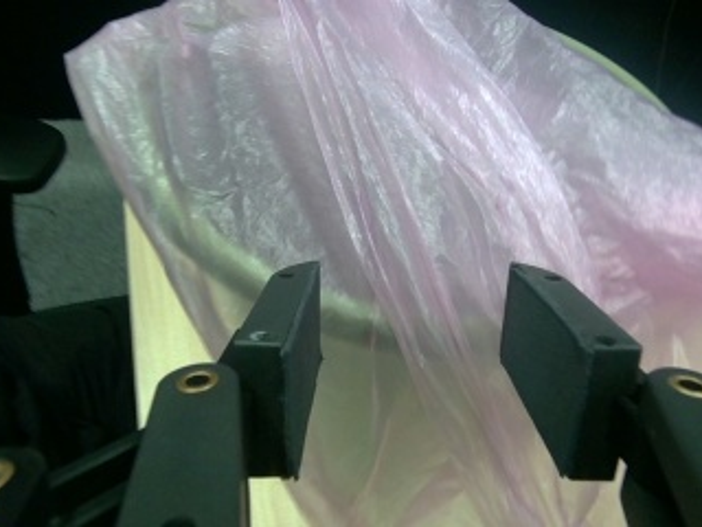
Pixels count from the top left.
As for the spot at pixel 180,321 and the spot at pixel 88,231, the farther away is the spot at pixel 88,231.
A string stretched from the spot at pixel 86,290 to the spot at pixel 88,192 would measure 34.4 cm.
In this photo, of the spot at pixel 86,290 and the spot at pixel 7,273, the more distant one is the spot at pixel 86,290.
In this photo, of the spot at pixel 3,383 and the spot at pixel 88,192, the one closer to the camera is the spot at pixel 3,383.
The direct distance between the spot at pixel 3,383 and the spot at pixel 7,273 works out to 23.9 cm.
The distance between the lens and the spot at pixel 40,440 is 34.2 cm.
